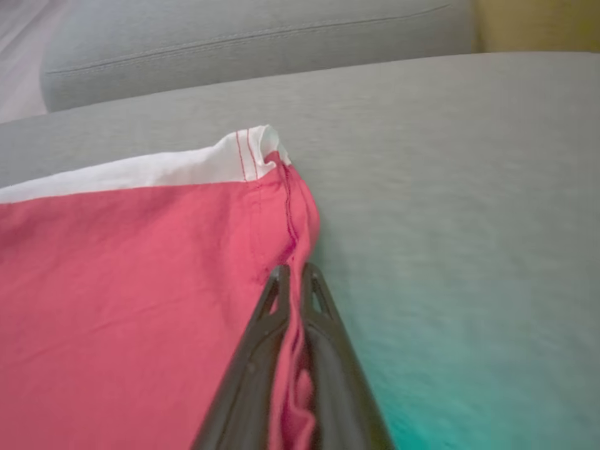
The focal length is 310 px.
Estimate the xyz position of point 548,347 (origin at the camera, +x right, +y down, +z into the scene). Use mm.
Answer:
(84, 41, 100)

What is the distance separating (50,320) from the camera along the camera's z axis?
12.2 cm

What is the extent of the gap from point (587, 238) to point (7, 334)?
0.24 m

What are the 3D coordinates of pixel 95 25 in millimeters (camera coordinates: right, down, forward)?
(-254, -248, 385)

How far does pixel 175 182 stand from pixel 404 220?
0.362 ft

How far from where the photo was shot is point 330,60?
0.35m

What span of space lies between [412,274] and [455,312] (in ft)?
0.07

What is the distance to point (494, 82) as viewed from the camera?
197 mm

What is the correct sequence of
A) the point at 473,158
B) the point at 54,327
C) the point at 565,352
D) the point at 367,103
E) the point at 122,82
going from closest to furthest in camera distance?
1. the point at 565,352
2. the point at 54,327
3. the point at 473,158
4. the point at 367,103
5. the point at 122,82

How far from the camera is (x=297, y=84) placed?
22.0 cm

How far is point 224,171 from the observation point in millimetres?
153

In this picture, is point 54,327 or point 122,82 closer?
point 54,327

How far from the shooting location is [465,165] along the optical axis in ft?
0.50

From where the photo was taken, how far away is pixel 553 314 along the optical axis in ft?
0.35

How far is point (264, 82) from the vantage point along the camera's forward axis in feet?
0.74

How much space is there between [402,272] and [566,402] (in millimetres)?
64

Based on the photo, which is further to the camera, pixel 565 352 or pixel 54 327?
pixel 54 327

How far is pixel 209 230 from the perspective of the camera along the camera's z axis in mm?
138

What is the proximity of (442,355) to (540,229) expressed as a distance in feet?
0.23

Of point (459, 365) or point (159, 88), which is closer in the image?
point (459, 365)

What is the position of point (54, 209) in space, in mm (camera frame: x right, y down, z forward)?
(-122, -8, 148)

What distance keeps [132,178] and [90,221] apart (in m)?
0.03

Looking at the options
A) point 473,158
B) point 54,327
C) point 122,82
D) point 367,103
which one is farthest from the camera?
point 122,82
